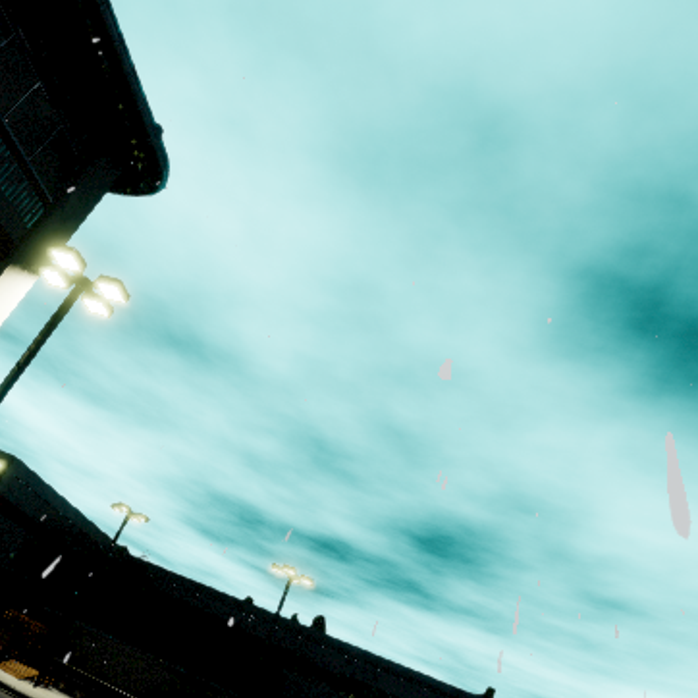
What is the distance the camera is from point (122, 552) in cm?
5785

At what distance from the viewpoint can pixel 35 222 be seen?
557 inches

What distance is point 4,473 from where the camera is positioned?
4069 cm

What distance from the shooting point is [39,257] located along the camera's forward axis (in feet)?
46.8

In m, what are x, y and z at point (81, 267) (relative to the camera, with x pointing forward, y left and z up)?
(14.31, 6.49, 2.02)

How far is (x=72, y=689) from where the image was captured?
37.1 metres

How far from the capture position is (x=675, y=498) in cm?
90

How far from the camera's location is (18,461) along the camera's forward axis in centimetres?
4161

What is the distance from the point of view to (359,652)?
53.5 metres

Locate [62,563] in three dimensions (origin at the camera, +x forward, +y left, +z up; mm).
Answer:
(49844, 23781, -17533)

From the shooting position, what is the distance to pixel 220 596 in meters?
56.6
